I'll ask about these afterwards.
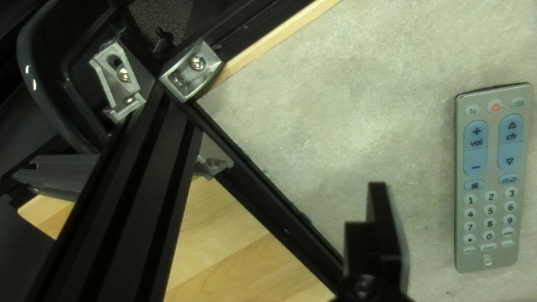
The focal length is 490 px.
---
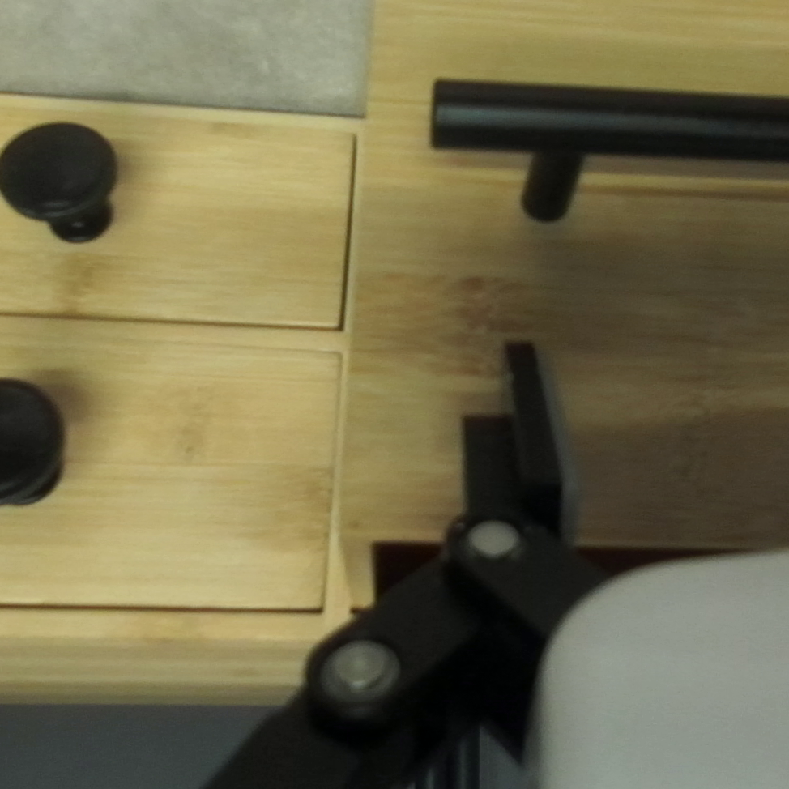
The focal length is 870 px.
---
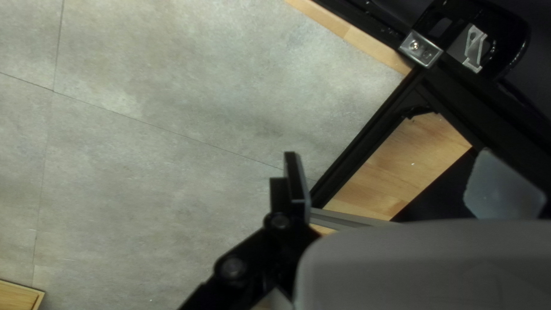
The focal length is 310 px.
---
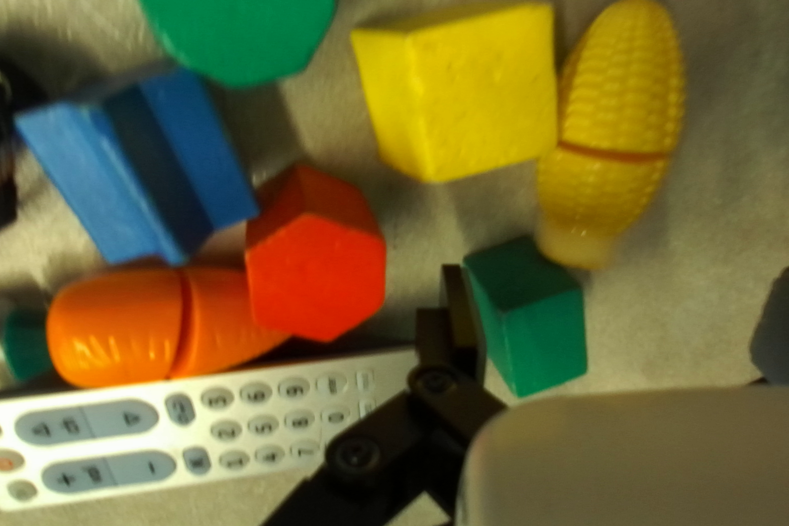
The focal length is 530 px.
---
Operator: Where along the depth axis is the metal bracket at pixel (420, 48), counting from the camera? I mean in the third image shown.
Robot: 29.3 cm
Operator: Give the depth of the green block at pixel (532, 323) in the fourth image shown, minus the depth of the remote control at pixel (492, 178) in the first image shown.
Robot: -16.9 cm
